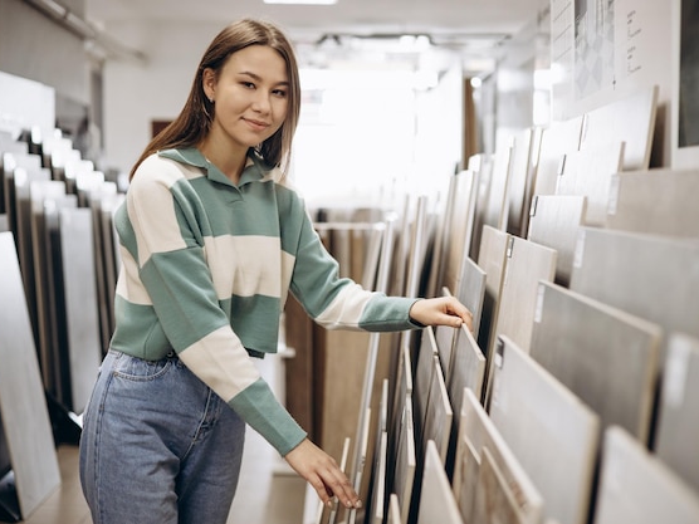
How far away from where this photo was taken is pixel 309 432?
3.29 meters

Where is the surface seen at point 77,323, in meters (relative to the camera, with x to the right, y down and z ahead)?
(-1.41, 0.32, 3.76)

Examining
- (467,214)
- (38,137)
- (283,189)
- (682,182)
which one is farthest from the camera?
(38,137)

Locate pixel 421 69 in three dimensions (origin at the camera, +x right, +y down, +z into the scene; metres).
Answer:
(0.96, -2.55, 9.58)

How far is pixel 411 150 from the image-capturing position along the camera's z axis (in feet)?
31.7

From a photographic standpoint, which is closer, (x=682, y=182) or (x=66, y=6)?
(x=682, y=182)

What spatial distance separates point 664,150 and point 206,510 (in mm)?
1175

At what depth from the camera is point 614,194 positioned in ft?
3.93

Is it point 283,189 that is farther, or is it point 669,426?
point 283,189

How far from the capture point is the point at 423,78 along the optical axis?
8.30m

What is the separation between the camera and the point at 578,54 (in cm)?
186

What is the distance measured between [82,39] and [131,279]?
5.74 m

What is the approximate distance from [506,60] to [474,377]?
186 inches

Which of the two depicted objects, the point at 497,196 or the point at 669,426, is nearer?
the point at 669,426

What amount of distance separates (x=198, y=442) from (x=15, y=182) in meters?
2.40

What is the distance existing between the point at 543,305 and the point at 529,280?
16 cm

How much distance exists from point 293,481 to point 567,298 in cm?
260

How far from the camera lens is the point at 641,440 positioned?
0.76 m

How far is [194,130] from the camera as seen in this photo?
4.92ft

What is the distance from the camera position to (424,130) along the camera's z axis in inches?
222

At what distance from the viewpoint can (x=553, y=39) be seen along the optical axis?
83.4 inches

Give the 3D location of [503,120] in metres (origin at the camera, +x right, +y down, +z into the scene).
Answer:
(1.12, -1.03, 5.26)

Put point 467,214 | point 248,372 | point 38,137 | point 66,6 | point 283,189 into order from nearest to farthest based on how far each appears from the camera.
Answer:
1. point 248,372
2. point 283,189
3. point 467,214
4. point 38,137
5. point 66,6
